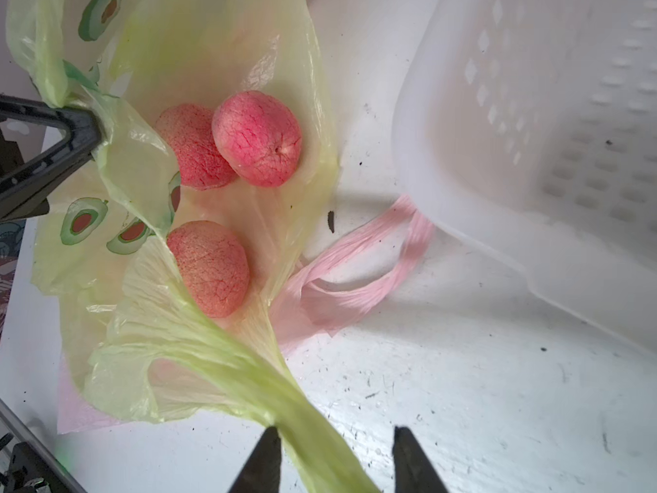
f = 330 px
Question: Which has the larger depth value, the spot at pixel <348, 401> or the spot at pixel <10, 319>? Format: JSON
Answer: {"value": "spot at pixel <10, 319>"}

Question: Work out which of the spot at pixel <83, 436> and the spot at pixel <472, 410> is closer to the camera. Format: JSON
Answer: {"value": "spot at pixel <472, 410>"}

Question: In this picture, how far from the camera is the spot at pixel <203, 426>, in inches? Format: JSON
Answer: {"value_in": 11.1}

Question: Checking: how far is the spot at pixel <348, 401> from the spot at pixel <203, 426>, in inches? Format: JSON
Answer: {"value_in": 5.7}

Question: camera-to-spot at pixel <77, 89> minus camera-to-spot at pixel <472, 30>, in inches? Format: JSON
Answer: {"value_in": 2.2}

